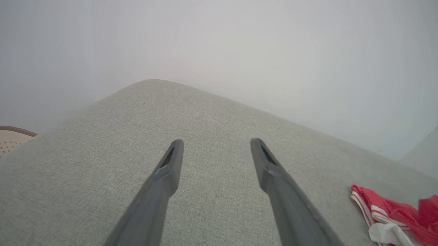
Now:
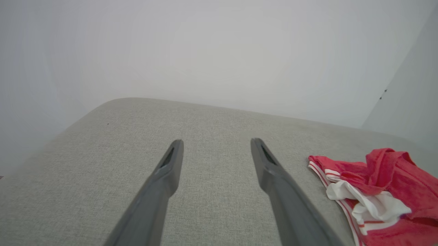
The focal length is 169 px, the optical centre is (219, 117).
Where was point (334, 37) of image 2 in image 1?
[395, 57]
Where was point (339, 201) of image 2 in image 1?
[381, 243]
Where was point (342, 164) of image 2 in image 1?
[388, 203]
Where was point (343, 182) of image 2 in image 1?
[394, 226]
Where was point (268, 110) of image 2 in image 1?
[301, 120]
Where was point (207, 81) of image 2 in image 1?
[244, 78]
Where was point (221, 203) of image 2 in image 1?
[255, 219]
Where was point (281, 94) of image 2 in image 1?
[319, 106]
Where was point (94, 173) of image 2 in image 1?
[127, 154]
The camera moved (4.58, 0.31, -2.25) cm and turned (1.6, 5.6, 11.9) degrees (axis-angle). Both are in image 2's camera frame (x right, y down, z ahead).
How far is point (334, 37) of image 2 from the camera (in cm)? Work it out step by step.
In image 1: (395, 57)
Lens distortion: too large to triangulate
Depth ≈ 58.2 cm
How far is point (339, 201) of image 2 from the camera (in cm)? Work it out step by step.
In image 1: (381, 243)
Lens distortion: too large to triangulate
Depth ≈ 24.4 cm
